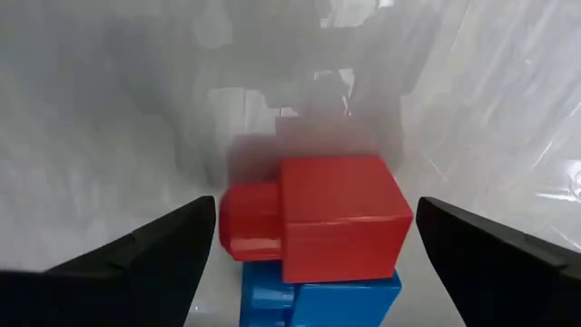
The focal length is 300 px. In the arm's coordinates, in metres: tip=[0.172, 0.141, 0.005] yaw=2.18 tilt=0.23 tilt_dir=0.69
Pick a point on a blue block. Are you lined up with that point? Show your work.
Blue block: pixel (322, 295)
Spot straight below the gripper: (316, 214)
Offset right in the picture ≈ 0.003 m
Offset up in the picture ≈ -0.028 m
Picture right, in the arm's axes = (cos(yaw), sin(yaw)) = (cos(2.18), sin(2.18)) = (-0.572, 0.820)
Picture up, in the arm's axes = (-sin(yaw), cos(yaw)) = (-0.820, -0.572)
Move = offset right × picture right + offset up × picture up = 0.003 × (-0.572, 0.820) + (-0.028) × (-0.820, -0.572) = (0.021, 0.018) m
Goal = tip + move = (0.172, 0.141) + (0.021, 0.018) = (0.193, 0.159) m
Distance to move = √(0.021² + 0.018²) = 0.028 m
Lined up (within 0.02 m)? 0.028 ≥ 0.02, so no
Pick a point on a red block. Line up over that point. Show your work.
Red block: pixel (340, 218)
Spot straight below the gripper: (316, 214)
Offset right in the picture ≈ 0.006 m
Offset up in the picture ≈ 0.012 m
Picture right, in the arm's axes = (cos(yaw), sin(yaw)) = (cos(2.18), sin(2.18)) = (-0.572, 0.820)
Picture up, in the arm's axes = (-sin(yaw), cos(yaw)) = (-0.820, -0.572)
Move = offset right × picture right + offset up × picture up = 0.006 × (-0.572, 0.820) + 0.012 × (-0.820, -0.572) = (-0.013, -0.002) m
Goal = tip + move = (0.172, 0.141) + (-0.013, -0.002) = (0.159, 0.139) m
Distance to move = √((-0.013)² + (-0.002)²) = 0.013 m
Lined up before the move (within 0.02 m)? 0.013 < 0.02, so yes
